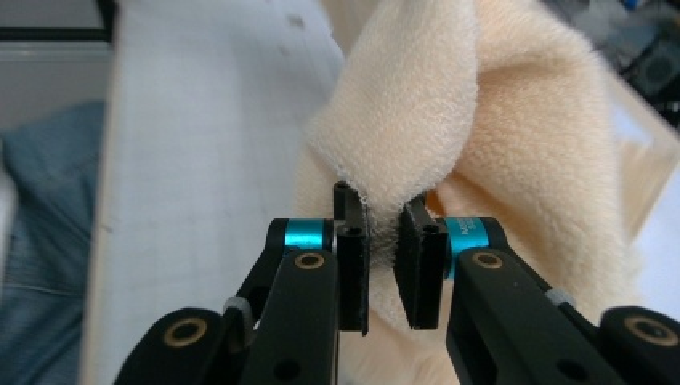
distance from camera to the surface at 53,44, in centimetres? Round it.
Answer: The camera is 118 centimetres from the surface at 53,44.
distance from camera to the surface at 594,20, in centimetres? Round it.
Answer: The camera is 182 centimetres from the surface at 594,20.
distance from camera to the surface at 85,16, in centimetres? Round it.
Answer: The camera is 122 centimetres from the surface at 85,16.
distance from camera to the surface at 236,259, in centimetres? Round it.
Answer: The camera is 22 centimetres from the surface at 236,259.
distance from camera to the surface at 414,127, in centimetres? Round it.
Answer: The camera is 10 centimetres from the surface at 414,127.
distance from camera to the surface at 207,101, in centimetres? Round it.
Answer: The camera is 30 centimetres from the surface at 207,101.
